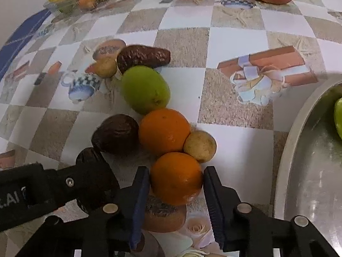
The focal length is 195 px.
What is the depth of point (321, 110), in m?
0.123
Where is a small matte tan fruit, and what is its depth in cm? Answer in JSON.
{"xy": [199, 146], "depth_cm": 13.2}
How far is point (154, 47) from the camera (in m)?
0.190
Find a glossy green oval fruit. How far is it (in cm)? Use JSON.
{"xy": [145, 89], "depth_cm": 15.3}
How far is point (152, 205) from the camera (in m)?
0.140
